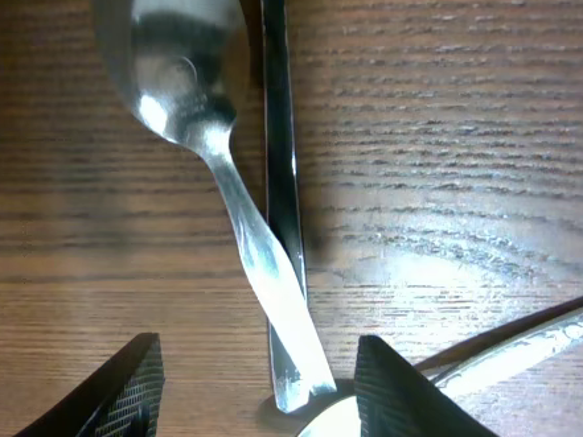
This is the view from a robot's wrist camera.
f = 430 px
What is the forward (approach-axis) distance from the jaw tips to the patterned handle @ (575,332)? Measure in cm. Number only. 1.8
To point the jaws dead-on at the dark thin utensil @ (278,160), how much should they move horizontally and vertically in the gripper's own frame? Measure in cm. 0.5 right; 3.9 up
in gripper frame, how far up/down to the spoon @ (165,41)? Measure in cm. 6.4 up
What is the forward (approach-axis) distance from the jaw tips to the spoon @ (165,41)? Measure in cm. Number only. 1.7
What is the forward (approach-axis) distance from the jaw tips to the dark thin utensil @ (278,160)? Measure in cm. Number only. 1.9
